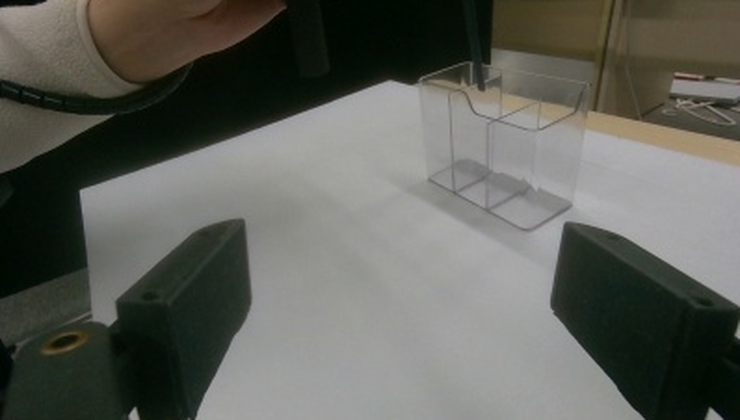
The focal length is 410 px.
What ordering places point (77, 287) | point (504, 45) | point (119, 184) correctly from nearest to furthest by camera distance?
1. point (119, 184)
2. point (77, 287)
3. point (504, 45)

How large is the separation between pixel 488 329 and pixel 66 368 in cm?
22.8

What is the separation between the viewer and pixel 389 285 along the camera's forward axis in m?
0.289

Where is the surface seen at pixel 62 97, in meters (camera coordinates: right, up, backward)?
(-0.216, 0.079, -0.279)

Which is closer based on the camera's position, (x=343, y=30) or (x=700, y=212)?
(x=700, y=212)

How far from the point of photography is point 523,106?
1.056ft

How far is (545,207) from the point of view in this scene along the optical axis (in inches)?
12.46

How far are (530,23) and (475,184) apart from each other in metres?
1.631

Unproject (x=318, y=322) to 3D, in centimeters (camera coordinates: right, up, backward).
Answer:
(-3.4, -7.5, -26.8)

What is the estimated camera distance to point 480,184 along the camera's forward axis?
0.337 m

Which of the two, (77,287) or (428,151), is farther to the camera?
(77,287)

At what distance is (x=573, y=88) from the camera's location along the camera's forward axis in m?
0.290

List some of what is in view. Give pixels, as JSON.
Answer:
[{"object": "clear plastic organiser box", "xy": [508, 145]}]

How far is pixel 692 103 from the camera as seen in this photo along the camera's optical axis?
1839 mm

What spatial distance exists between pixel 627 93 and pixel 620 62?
0.141 metres

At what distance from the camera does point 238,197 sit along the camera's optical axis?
16.74 inches

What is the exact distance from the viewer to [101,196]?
1.561 feet

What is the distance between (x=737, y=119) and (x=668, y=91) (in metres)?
0.276
